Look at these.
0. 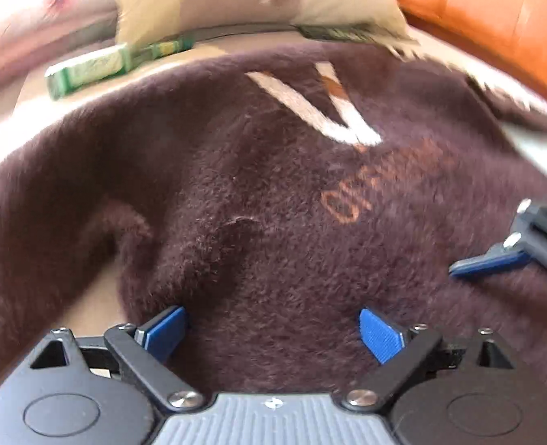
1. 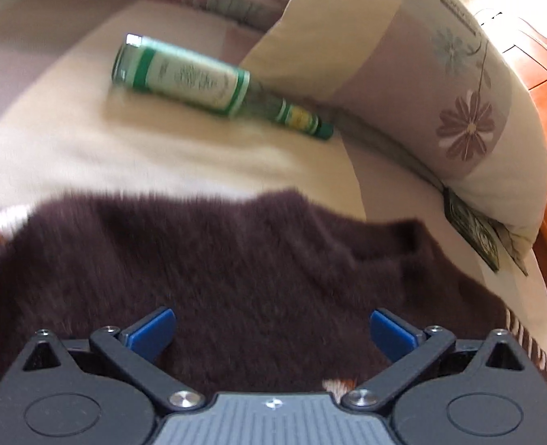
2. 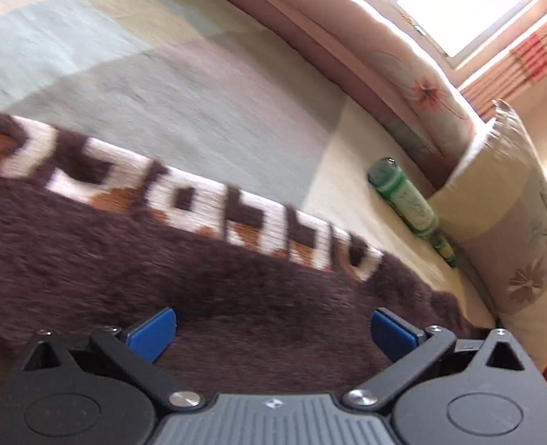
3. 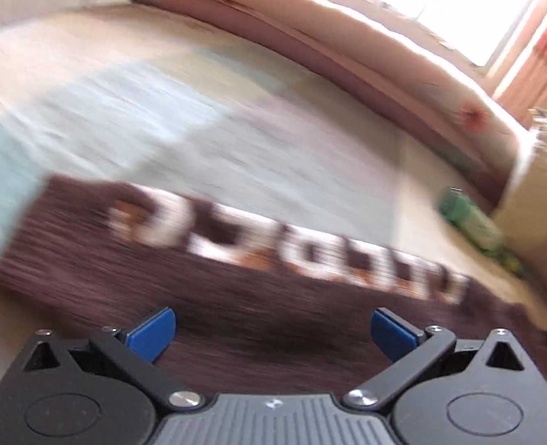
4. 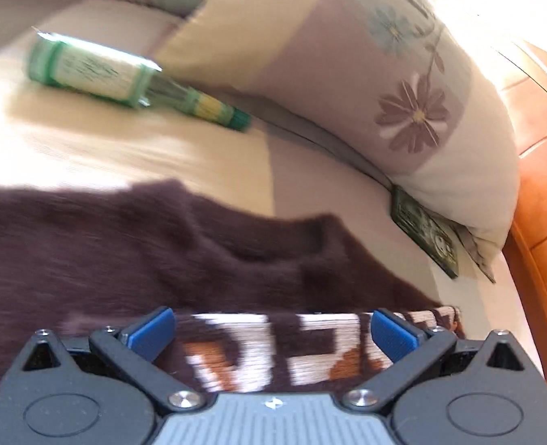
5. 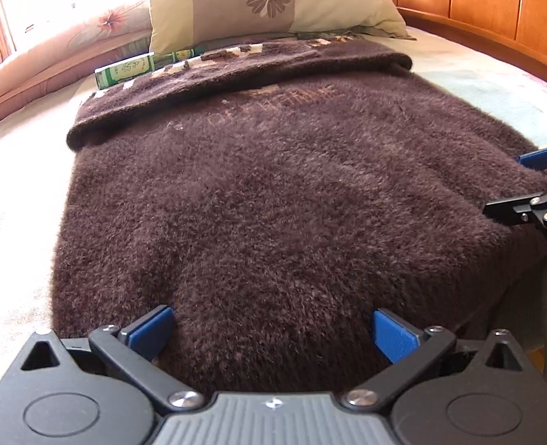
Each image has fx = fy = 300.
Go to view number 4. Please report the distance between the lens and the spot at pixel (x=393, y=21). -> about 10.9 inches
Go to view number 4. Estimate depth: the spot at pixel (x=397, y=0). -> about 10.8 inches
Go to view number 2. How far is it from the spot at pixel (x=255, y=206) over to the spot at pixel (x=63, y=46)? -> about 9.6 inches
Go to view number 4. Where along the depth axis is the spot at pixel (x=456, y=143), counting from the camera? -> about 13.8 inches
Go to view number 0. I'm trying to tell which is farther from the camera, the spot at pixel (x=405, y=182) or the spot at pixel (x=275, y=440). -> the spot at pixel (x=405, y=182)
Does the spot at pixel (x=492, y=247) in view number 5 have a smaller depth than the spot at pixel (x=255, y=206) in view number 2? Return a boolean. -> true
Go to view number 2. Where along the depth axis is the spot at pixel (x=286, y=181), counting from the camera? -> about 11.1 inches
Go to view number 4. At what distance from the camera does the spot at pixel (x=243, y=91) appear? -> about 12.2 inches
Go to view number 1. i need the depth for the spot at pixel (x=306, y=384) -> about 6.0 inches
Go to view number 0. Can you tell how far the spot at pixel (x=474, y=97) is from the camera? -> about 11.1 inches
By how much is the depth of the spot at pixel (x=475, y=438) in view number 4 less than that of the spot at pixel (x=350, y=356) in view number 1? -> 5.4 inches
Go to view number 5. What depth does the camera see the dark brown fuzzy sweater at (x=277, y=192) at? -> about 7.6 inches
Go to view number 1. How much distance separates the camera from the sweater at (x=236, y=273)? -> about 6.8 inches
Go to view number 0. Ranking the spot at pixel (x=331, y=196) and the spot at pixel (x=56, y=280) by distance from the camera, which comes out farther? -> the spot at pixel (x=331, y=196)
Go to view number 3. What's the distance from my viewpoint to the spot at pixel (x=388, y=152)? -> about 18.7 inches
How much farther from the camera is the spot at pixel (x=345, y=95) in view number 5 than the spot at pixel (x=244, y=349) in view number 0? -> 6.4 inches
